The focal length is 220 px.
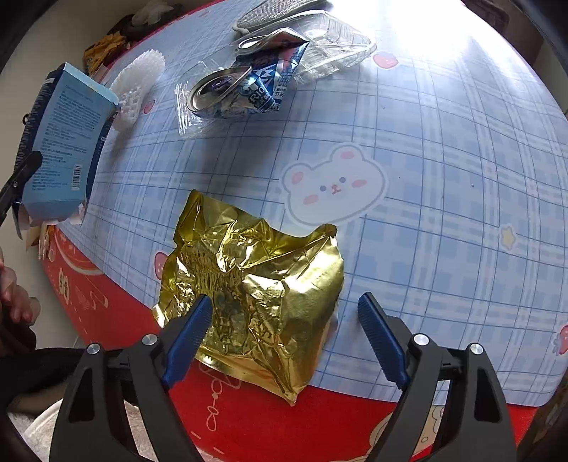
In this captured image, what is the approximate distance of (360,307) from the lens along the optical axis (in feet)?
0.366

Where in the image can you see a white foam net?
(136, 83)

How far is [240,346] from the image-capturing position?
0.381 ft

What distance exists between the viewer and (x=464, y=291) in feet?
0.324

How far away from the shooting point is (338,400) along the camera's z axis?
11.3cm

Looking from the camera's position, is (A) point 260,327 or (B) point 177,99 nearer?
(A) point 260,327

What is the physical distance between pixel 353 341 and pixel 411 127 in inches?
5.89

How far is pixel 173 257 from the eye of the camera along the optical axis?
0.147m

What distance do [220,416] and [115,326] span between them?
0.162 m

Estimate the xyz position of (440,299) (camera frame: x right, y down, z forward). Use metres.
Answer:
(0.096, 0.038, 0.104)

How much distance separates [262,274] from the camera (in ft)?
0.372

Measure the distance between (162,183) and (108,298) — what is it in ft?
0.527

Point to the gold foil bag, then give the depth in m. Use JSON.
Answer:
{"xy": [252, 288], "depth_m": 0.111}

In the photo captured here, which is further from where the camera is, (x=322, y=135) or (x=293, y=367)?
(x=322, y=135)

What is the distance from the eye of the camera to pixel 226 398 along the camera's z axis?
5.36 inches

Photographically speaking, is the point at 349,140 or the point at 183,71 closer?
the point at 349,140

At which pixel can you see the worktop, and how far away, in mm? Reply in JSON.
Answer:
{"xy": [443, 149], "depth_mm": 113}

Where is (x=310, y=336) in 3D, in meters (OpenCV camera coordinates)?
(0.015, 0.052, 0.106)

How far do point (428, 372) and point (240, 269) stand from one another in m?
0.100

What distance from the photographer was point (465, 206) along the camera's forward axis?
0.345ft

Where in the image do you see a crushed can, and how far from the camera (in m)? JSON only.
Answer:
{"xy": [227, 89], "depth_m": 0.116}
